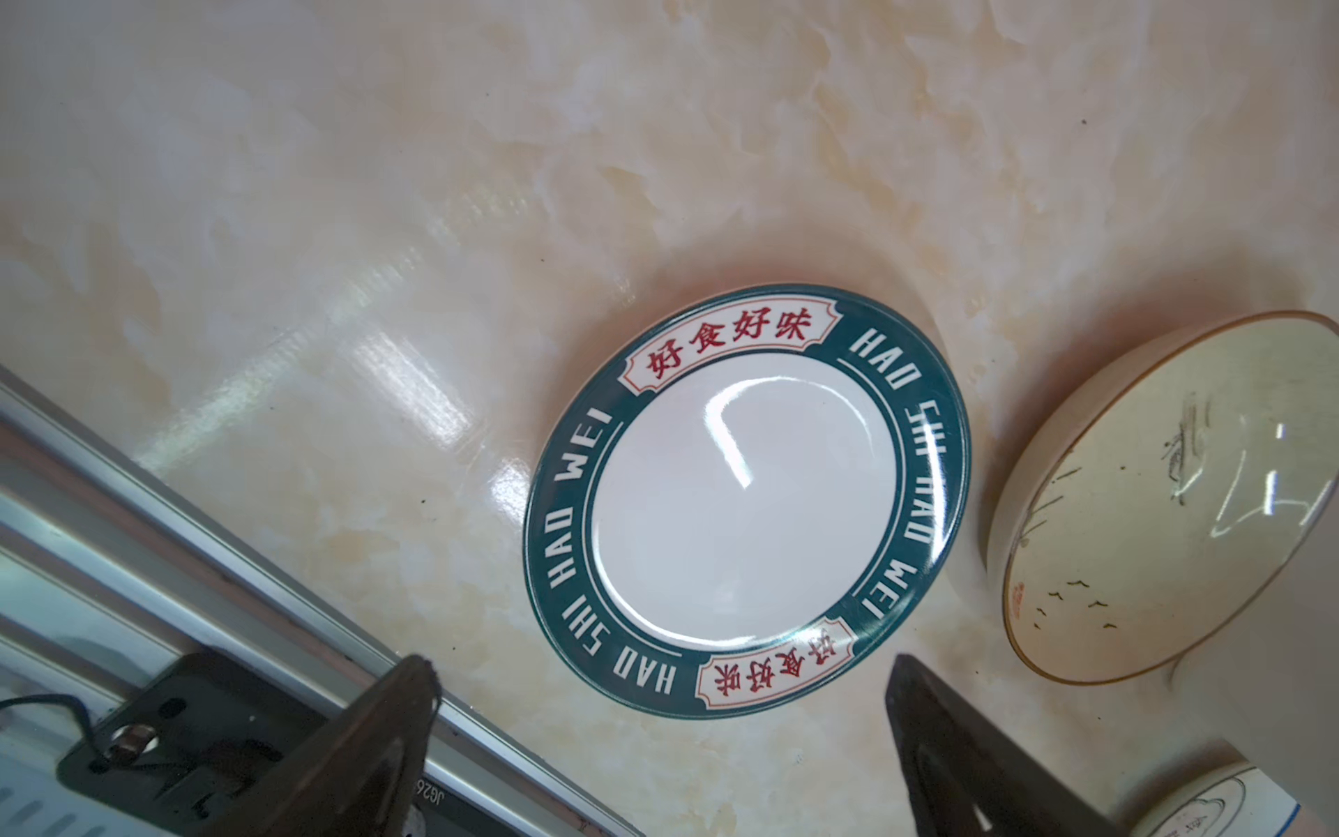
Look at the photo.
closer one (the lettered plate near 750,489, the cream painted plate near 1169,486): The lettered plate
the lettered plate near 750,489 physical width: 17.9 centimeters
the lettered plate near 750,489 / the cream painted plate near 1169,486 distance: 22.4 centimeters
